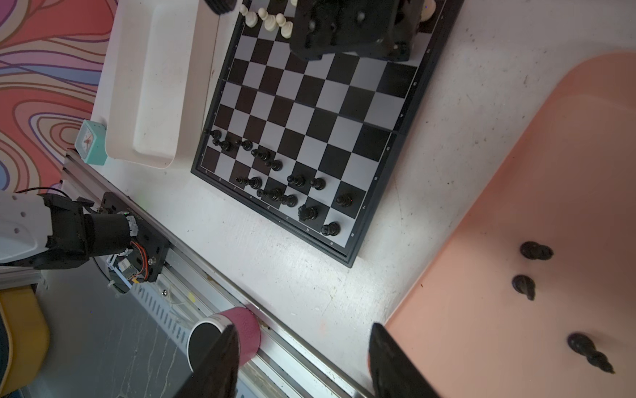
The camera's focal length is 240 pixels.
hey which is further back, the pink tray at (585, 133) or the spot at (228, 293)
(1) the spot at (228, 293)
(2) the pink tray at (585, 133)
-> 1
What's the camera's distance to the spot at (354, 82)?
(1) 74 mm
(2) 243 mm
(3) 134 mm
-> 2
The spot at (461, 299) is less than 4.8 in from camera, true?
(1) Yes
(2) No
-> 2
